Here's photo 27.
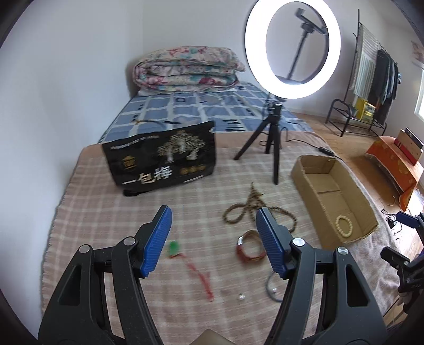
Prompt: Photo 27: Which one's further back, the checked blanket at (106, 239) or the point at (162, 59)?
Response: the point at (162, 59)

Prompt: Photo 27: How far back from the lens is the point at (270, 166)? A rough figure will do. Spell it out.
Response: forty-six centimetres

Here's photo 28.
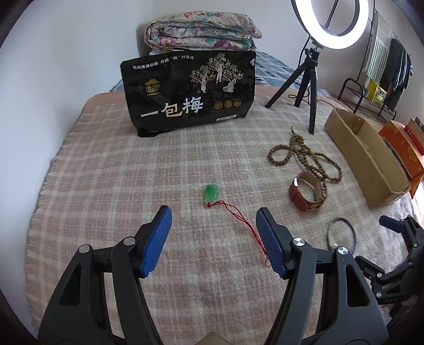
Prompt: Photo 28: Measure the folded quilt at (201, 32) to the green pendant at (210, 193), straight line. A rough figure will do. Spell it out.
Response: one hundred three centimetres

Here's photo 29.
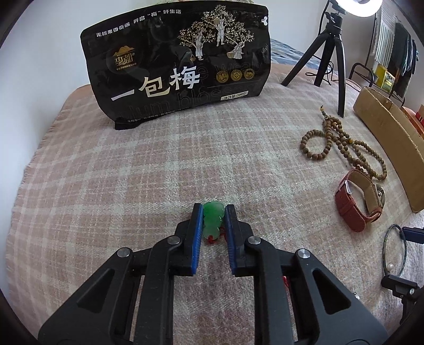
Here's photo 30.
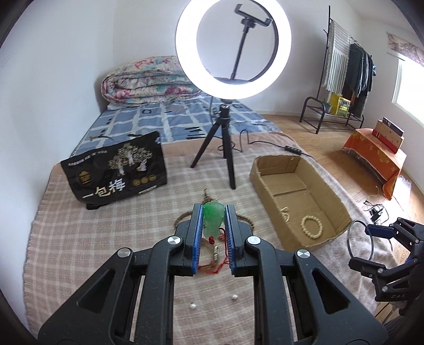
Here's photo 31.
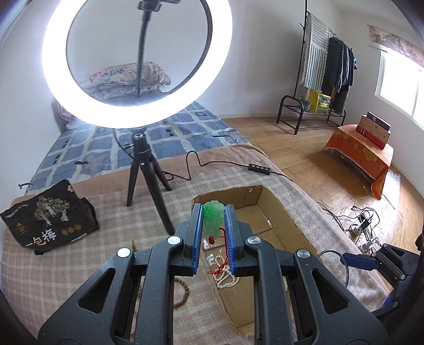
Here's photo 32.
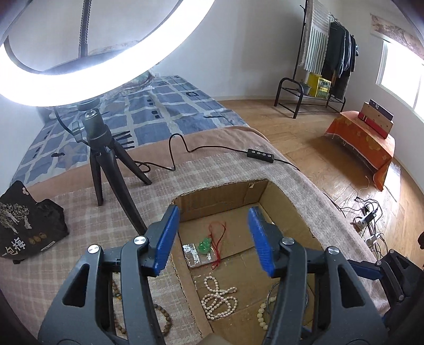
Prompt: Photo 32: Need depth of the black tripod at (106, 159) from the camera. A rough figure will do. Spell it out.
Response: seventeen centimetres

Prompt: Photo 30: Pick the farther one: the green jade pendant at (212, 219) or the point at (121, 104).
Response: the point at (121, 104)

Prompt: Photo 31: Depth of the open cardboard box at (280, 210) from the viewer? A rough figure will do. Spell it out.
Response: thirty centimetres

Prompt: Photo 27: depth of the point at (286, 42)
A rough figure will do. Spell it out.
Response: one hundred twenty-one centimetres

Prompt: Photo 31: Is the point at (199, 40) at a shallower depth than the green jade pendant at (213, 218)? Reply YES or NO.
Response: NO

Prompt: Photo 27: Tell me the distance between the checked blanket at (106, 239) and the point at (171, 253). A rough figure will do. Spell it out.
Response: fourteen centimetres

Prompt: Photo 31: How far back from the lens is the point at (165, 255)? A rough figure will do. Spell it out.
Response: seven centimetres

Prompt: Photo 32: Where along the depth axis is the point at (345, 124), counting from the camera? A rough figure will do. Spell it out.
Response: one hundred six centimetres

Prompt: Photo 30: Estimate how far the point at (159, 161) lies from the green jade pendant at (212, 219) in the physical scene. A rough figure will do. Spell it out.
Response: twenty-seven centimetres

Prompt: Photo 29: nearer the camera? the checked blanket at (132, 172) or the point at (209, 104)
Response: the checked blanket at (132, 172)

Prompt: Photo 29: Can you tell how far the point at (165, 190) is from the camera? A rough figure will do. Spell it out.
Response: thirteen centimetres

